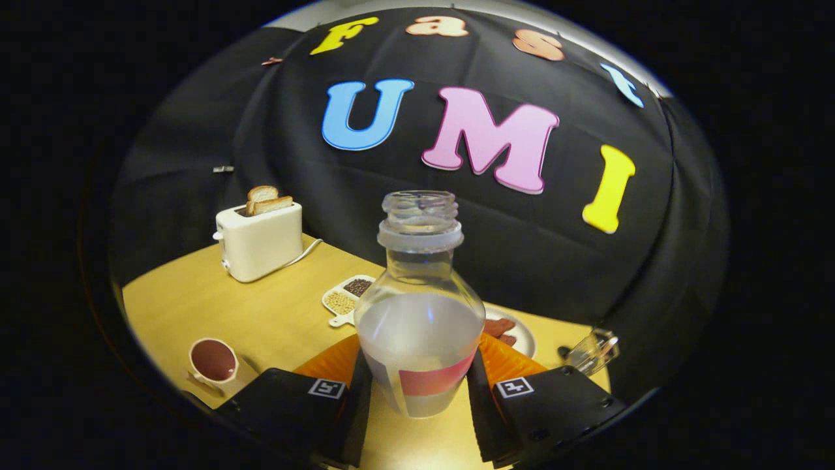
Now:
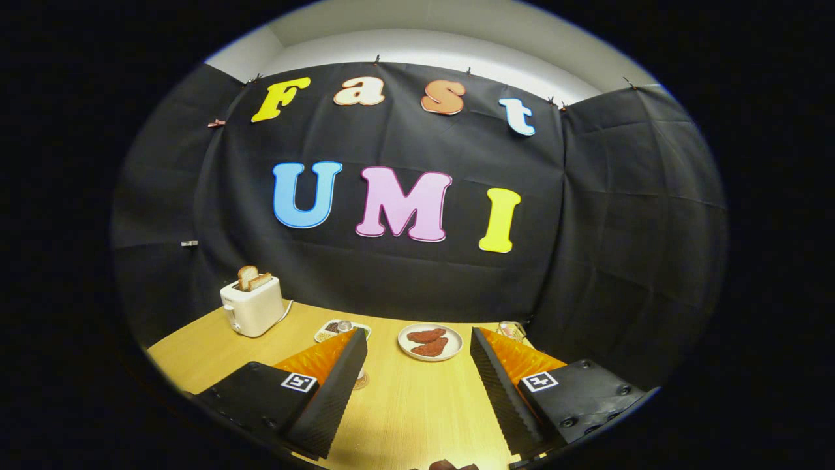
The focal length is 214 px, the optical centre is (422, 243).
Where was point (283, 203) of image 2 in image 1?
[334, 123]
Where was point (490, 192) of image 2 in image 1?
[605, 149]
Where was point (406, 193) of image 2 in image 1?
[497, 122]
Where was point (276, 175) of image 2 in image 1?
[331, 95]
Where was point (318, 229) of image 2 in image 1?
[372, 153]
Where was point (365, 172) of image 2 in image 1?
[444, 92]
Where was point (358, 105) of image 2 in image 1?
[436, 35]
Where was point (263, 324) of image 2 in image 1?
[262, 265]
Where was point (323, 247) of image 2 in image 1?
[376, 175]
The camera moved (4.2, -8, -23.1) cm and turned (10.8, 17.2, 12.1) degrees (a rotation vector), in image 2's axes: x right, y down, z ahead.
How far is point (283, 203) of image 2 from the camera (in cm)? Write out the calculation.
In image 1: (334, 123)
Lens distortion: too large to triangulate
Depth by eye ≈ 74.2 cm
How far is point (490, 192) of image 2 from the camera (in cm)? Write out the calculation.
In image 1: (605, 149)
Lens distortion: too large to triangulate
Depth by eye ≈ 82.6 cm
